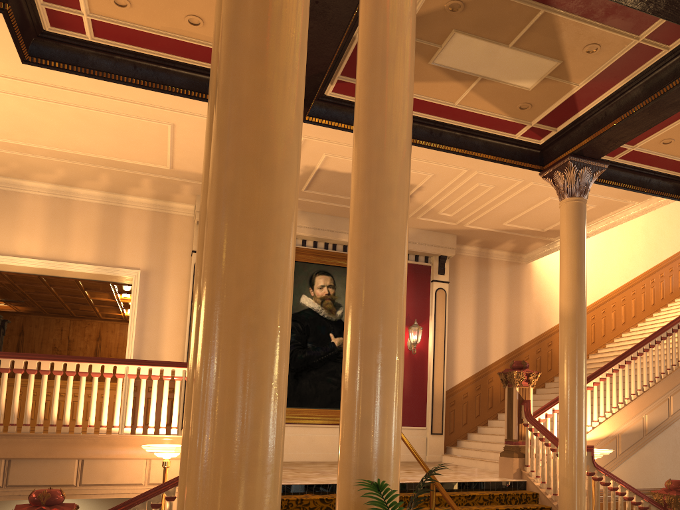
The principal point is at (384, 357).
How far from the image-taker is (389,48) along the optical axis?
3339 mm

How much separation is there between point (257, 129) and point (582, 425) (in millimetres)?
6358

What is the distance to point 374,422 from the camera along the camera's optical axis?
3099mm

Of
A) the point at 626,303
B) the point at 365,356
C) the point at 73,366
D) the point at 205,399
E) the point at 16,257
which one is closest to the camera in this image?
the point at 205,399

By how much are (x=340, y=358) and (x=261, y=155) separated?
30.8 feet

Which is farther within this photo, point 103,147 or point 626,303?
point 626,303

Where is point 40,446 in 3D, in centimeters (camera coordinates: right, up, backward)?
(-383, -99, -644)

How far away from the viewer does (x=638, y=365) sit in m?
9.66

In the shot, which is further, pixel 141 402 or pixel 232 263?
pixel 141 402

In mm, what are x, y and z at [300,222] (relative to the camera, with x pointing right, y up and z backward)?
(-1668, 2606, -11084)

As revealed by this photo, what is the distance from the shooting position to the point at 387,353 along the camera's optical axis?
316 centimetres

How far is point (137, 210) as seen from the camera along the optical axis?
10.7 meters

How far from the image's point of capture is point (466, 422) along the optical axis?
12.7 m

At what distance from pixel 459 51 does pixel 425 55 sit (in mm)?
352

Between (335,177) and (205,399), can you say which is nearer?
(205,399)

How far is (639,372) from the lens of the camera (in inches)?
379

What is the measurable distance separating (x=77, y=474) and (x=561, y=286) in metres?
6.41

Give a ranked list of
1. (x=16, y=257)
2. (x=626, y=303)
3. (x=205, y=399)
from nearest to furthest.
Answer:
(x=205, y=399) < (x=16, y=257) < (x=626, y=303)

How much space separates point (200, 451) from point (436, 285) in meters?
10.6

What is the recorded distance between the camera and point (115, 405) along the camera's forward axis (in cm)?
678

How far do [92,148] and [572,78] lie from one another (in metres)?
6.89

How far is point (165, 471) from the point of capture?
6.25 m

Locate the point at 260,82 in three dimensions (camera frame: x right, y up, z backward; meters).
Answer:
(-0.49, 1.04, -2.18)
